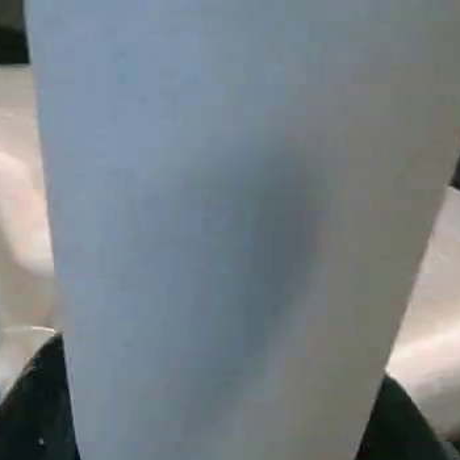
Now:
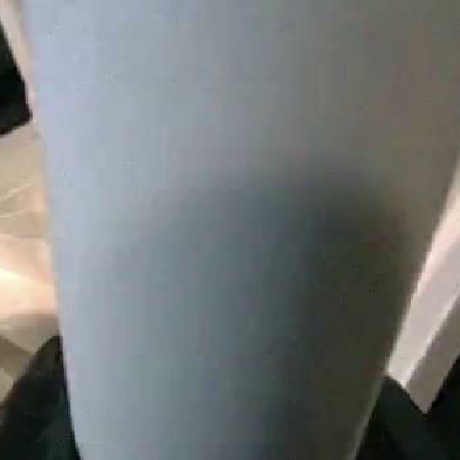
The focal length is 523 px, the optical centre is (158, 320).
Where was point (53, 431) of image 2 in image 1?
on the gripper
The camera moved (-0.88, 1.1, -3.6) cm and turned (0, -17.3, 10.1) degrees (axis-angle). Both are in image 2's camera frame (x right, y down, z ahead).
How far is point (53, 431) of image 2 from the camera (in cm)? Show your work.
Match in image 1: it moves with the camera, so can't triangulate
Estimated depth ≈ 6.9 cm
